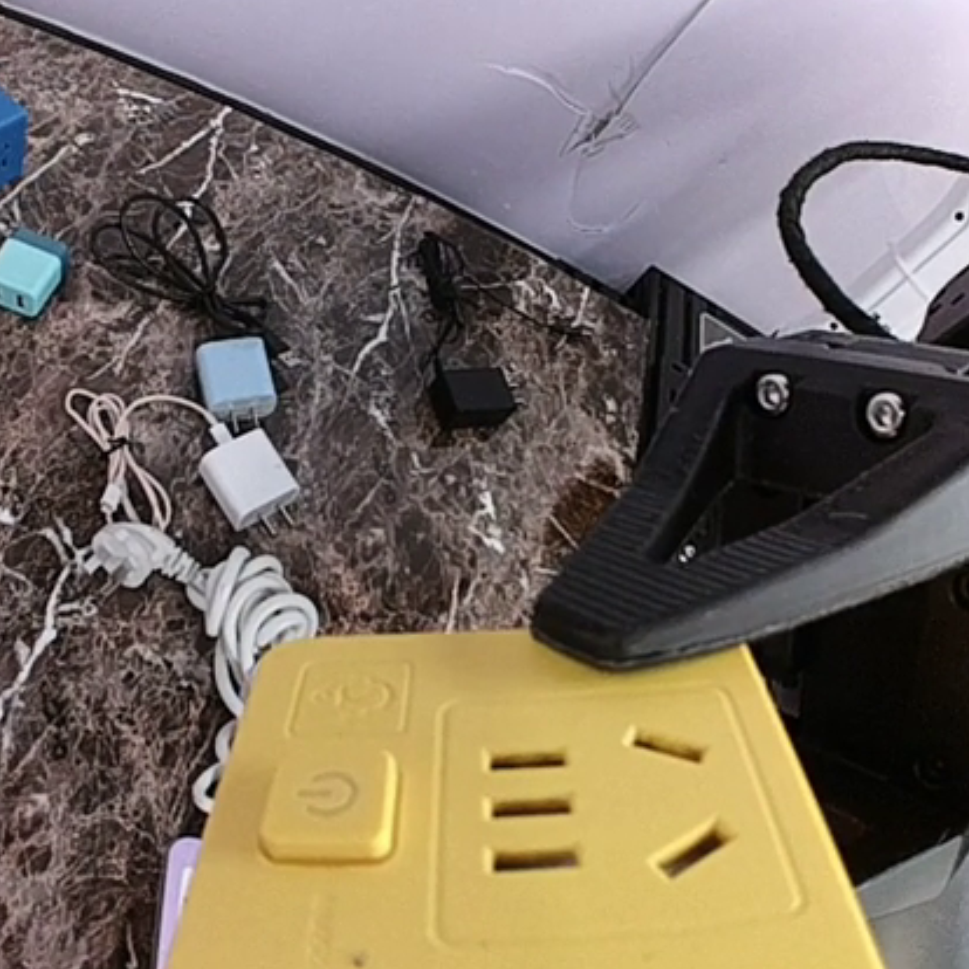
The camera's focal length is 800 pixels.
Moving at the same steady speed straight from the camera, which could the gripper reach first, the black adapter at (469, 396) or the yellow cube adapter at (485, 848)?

the yellow cube adapter

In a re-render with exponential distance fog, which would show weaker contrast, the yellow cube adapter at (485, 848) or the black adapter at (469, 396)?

the black adapter

